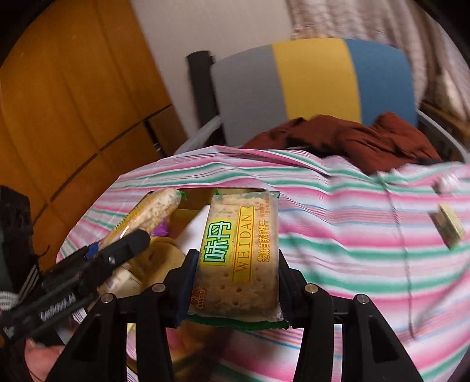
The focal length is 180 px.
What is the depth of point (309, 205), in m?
0.266
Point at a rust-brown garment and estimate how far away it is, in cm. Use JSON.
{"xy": [352, 138], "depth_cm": 28.1}
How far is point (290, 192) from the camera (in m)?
0.299
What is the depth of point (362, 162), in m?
0.268
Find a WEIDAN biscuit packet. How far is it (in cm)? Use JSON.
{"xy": [239, 253], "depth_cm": 10.5}
